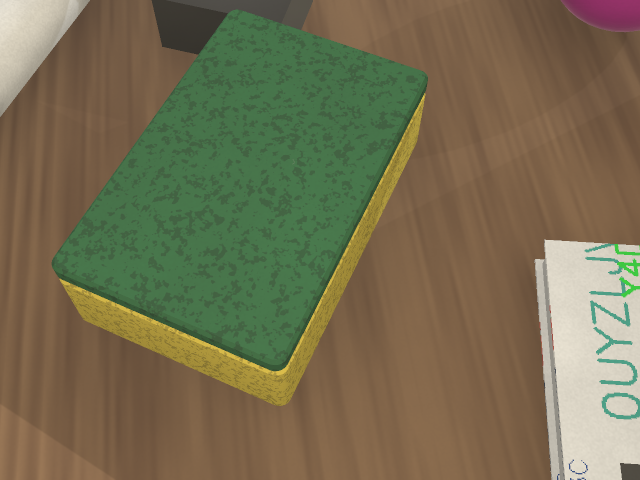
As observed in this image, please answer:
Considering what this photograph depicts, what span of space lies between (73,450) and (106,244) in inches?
2.21

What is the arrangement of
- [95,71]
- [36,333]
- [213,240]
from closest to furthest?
[213,240] < [36,333] < [95,71]

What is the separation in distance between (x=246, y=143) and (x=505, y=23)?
12.5cm

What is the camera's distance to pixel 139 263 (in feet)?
0.673

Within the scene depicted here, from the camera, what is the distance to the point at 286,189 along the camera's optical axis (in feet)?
0.712

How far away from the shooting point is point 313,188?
8.55 inches

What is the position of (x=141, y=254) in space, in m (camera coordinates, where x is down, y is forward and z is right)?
(0.004, 0.206, -0.046)

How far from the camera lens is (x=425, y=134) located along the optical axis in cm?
26.8

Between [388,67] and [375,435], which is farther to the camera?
[388,67]

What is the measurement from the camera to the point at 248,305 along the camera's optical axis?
0.199 metres

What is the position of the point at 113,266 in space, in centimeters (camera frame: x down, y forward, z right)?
(0.7, 20.5, -5.3)

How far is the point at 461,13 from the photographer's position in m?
0.297

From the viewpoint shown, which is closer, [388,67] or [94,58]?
[388,67]

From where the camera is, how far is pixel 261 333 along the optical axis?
19.5cm

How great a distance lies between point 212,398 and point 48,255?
70 mm

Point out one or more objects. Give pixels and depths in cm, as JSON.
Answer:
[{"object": "sponge", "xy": [247, 204], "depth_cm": 21.4}]

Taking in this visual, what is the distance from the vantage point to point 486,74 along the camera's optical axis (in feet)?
0.924

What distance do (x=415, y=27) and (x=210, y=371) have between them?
0.151 m
